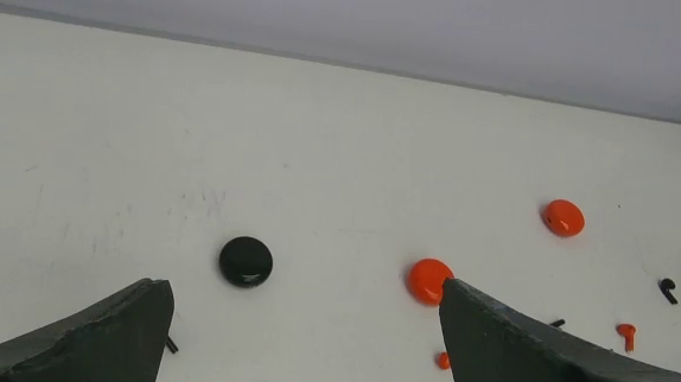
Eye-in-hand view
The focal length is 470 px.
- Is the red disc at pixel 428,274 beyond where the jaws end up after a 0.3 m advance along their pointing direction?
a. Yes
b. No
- b. No
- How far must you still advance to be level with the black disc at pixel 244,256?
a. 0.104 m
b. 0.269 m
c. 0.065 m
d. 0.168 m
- d. 0.168 m
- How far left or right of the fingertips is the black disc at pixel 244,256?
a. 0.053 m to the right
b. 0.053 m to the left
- b. 0.053 m to the left
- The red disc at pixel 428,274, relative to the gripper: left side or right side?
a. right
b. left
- a. right
